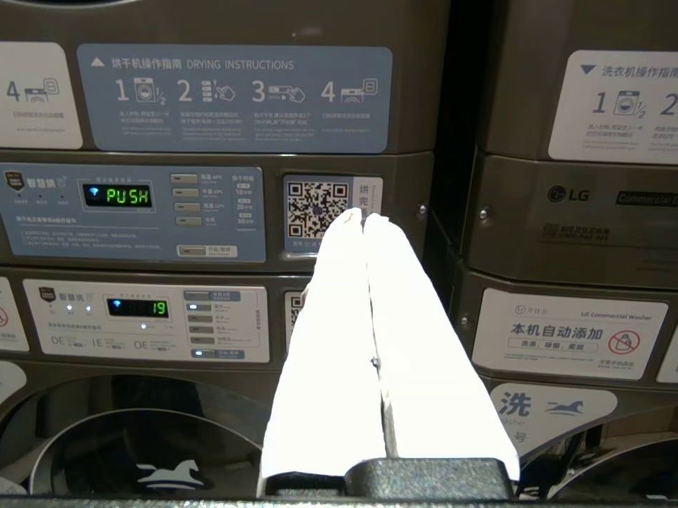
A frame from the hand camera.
Depth to the spot at [384, 63], please. Roughly is fine.
42 cm
Estimate, in the real 3D scene, the distance from the spot at [195, 189] to the spot at [244, 321]. Roughly is fine.
16 cm
Find the distance between the spot at [244, 321] and the camera. Roughly is fine.
53 cm
For this image, determine the depth of the spot at [1, 183]. Roughly is fine.
46 cm
How much larger is the depth of the spot at [173, 240] than that of the spot at [596, 80]? Roughly is fine.
7 cm
Which one is more in the foreground, the spot at [195, 189] or the spot at [155, 22]?
The spot at [155, 22]
